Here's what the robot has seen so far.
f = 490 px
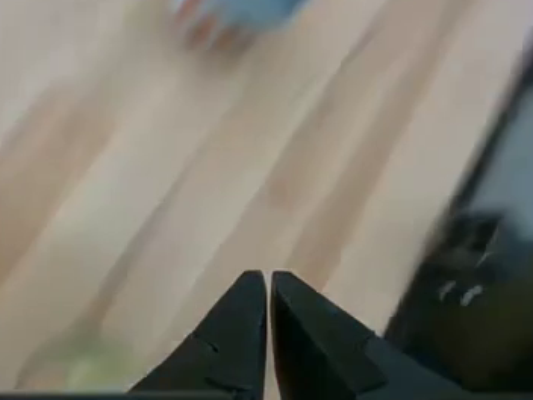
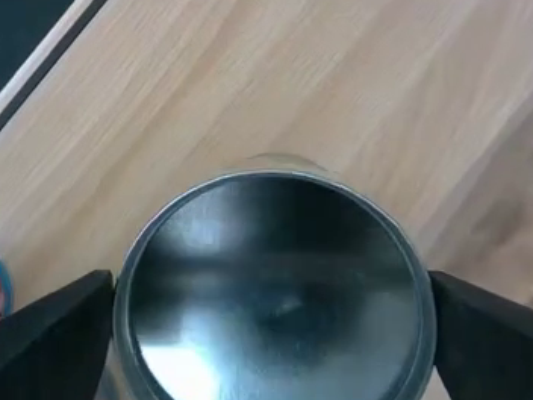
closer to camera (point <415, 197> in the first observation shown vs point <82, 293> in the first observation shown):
point <82, 293> in the first observation shown
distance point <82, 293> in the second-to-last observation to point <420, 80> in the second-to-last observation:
29.7cm
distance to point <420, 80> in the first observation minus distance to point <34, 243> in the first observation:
14.1cm
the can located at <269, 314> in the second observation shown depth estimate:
11.1cm
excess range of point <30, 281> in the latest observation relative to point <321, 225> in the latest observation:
12.5cm
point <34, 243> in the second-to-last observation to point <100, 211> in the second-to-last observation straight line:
4.0cm
